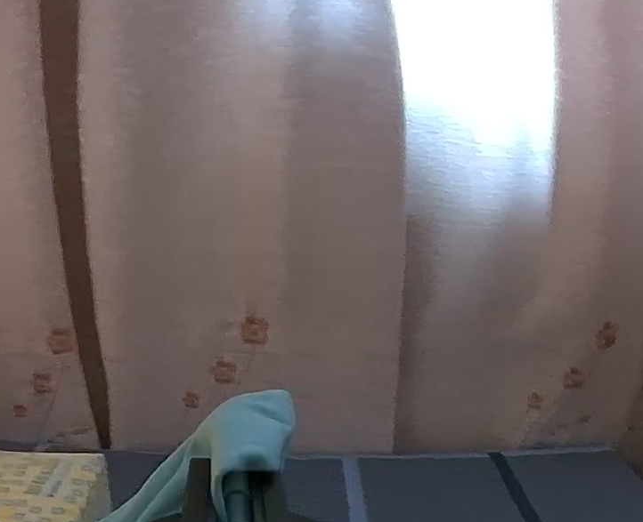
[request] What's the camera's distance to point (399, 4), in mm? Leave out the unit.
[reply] 299
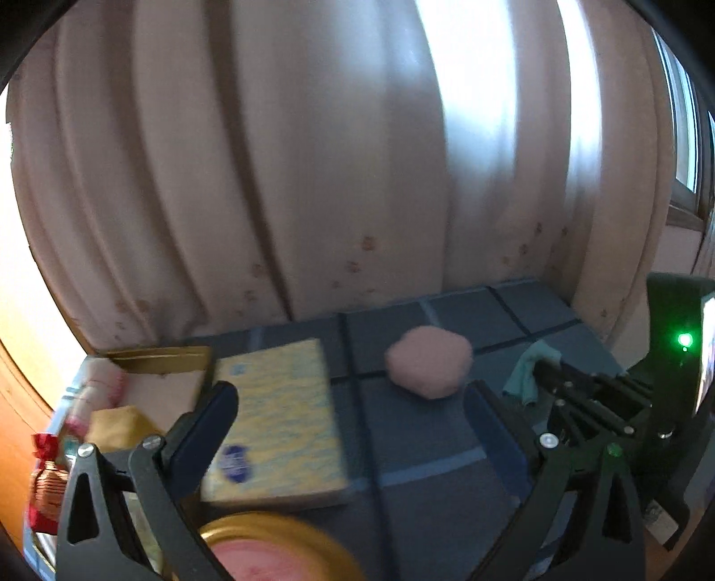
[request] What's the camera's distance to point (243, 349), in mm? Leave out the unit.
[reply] 298
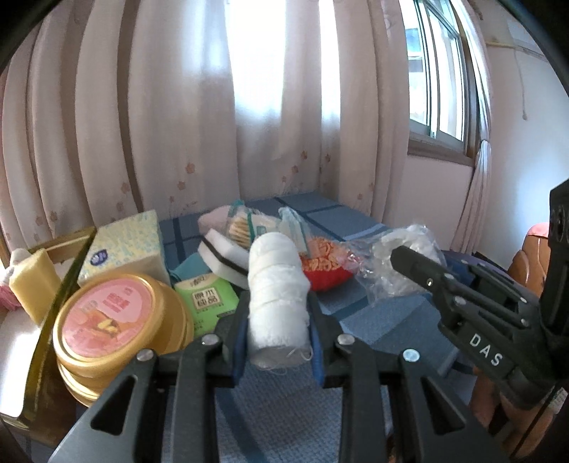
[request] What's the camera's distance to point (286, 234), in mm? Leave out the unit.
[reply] 203
